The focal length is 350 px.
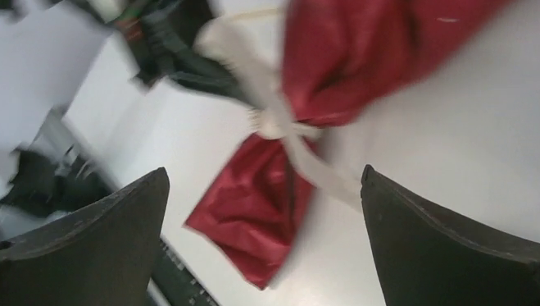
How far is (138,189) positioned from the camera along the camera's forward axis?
118mm

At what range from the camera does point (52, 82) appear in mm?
746

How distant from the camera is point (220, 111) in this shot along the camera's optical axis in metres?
0.479

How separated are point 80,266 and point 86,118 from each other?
0.678 meters

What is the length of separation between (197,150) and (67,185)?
0.706 feet

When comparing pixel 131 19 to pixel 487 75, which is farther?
pixel 487 75

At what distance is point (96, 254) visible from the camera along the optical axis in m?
0.087

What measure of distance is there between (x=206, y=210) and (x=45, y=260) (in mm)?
304

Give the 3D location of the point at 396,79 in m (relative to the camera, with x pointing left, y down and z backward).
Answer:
(-0.106, -0.062, -0.295)

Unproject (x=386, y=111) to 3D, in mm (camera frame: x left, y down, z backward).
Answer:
(-115, -41, -350)

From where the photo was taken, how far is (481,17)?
0.280 meters

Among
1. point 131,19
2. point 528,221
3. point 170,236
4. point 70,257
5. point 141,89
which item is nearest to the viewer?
point 70,257

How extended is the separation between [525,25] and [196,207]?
35.3cm

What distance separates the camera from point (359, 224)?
0.339 meters

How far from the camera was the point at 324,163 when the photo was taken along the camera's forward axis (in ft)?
1.218

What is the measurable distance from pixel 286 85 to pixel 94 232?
28.4 cm

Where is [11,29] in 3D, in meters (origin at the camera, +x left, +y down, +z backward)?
(0.493, -0.234, -0.652)

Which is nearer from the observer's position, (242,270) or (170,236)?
(242,270)

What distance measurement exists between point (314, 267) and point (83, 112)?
0.561m

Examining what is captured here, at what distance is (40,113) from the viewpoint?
2.493 ft

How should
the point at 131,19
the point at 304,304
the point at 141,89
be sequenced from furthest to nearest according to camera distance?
the point at 141,89
the point at 304,304
the point at 131,19

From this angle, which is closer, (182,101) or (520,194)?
(520,194)

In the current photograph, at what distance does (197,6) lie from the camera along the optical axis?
0.750ft
